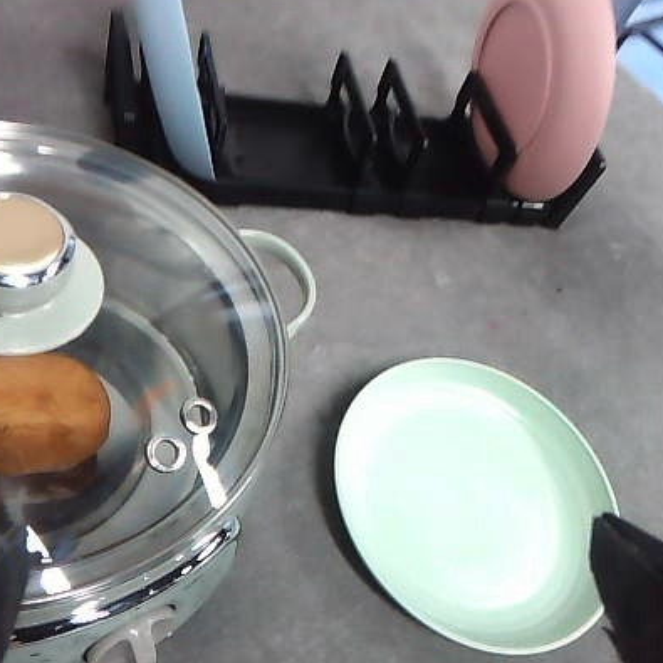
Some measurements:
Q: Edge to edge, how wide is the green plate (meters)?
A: 0.202
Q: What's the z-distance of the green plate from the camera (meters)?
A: 0.520
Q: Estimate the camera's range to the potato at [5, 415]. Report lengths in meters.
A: 0.347
